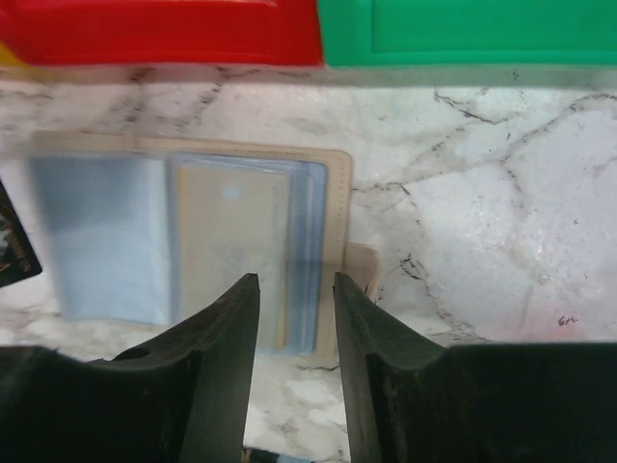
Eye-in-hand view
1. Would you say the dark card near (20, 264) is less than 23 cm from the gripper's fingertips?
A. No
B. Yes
B
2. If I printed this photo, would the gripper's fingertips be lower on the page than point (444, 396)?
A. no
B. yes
A
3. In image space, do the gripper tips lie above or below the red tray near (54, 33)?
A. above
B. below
B
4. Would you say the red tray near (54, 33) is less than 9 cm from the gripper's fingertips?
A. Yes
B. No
B
